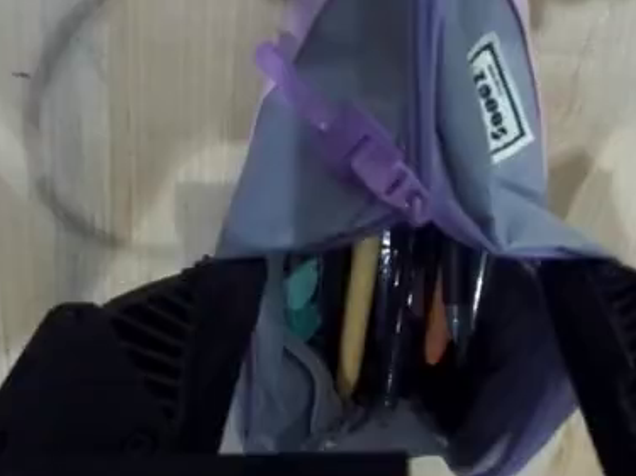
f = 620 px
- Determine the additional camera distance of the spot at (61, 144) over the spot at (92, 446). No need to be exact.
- 147mm.
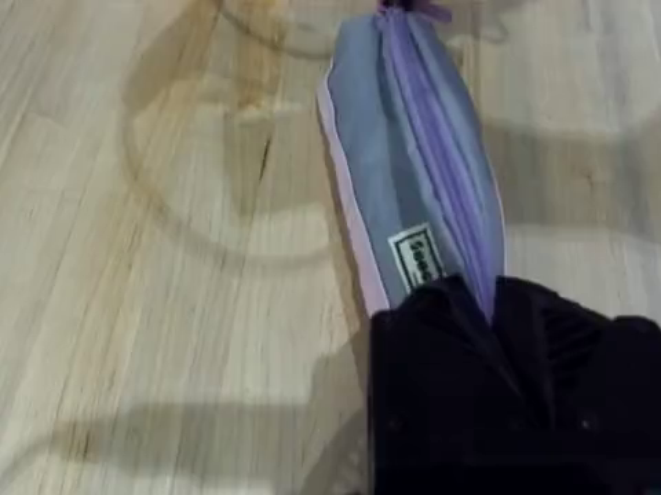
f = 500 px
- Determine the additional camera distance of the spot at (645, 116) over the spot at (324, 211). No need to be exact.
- 58mm.
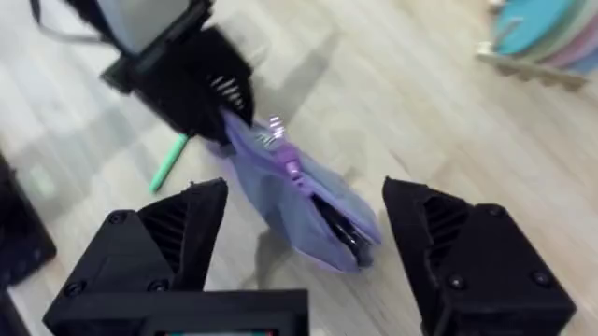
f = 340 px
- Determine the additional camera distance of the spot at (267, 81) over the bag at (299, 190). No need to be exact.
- 136mm.
